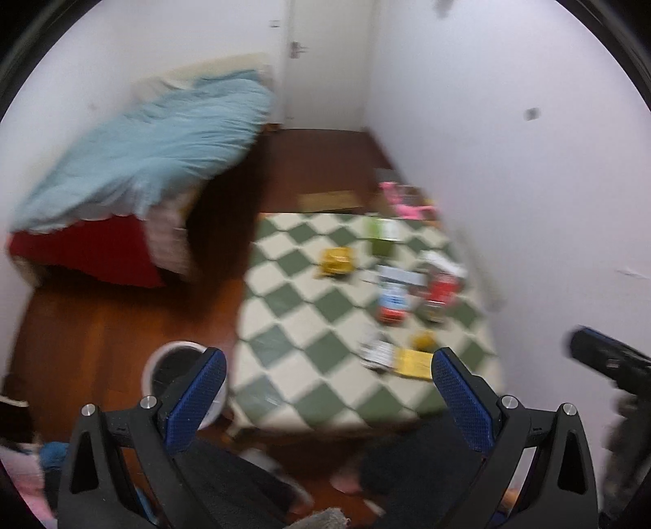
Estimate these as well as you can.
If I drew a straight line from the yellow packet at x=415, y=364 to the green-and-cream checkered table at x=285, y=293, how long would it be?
12.0 inches
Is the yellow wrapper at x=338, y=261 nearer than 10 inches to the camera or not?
nope
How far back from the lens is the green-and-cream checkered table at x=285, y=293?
20.8 inches
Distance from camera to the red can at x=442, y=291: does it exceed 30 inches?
nope
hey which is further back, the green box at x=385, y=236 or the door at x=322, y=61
the door
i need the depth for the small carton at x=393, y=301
19.7 inches
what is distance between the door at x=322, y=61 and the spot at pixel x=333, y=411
105.2 inches
